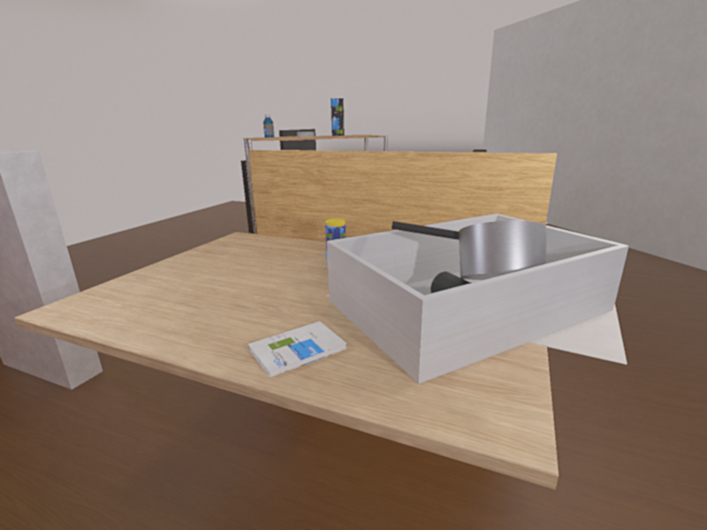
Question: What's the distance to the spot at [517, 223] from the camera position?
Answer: 83.7 centimeters

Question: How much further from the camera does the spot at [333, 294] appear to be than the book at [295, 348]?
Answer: 20.3 centimeters

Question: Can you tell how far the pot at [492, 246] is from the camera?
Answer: 84.6 centimeters

